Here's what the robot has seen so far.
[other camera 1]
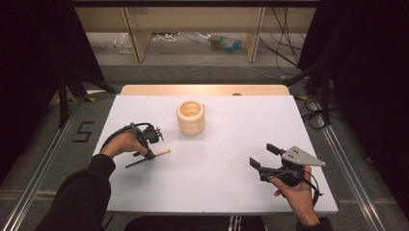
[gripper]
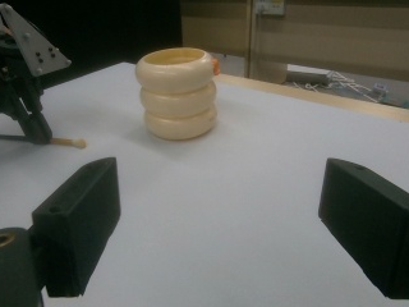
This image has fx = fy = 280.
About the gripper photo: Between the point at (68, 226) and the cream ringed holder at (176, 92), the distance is 11 inches.
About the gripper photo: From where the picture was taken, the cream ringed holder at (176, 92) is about 13 inches away.
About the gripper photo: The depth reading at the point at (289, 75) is 92 inches.
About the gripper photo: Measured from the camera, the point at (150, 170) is 13 inches away.
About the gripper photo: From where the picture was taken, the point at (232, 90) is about 20 inches away.
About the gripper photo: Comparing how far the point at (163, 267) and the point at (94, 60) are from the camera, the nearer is the point at (163, 267).
